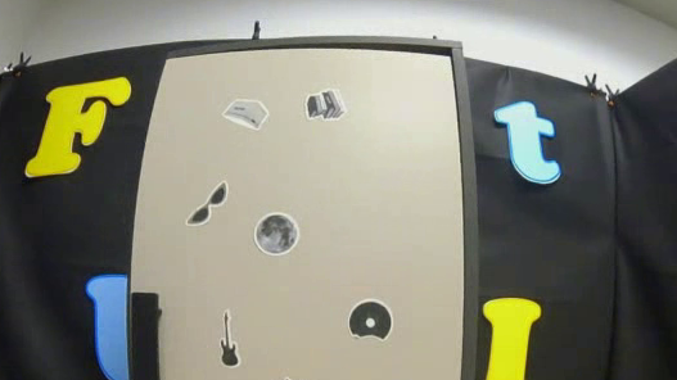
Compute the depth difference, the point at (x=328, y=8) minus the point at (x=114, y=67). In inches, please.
12.7 inches.
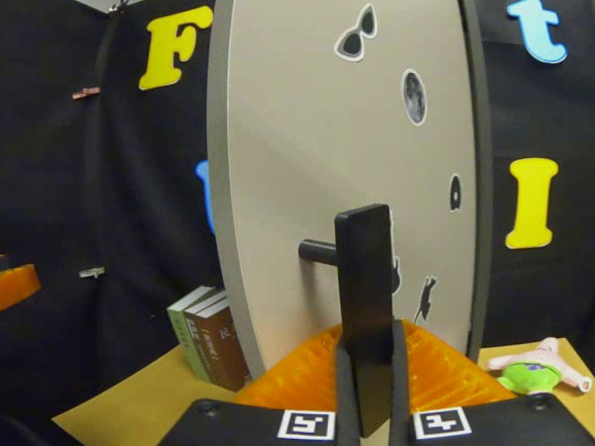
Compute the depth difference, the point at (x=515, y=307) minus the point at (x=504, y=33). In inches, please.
7.9 inches.
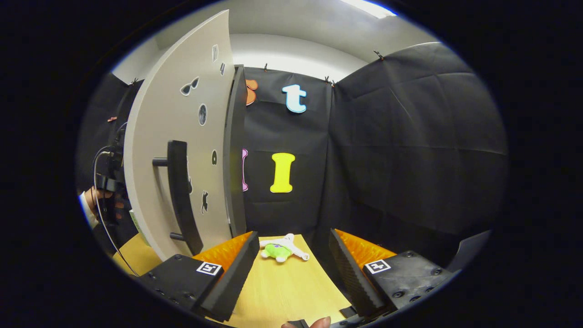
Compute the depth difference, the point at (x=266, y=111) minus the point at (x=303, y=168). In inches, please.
-5.5 inches.
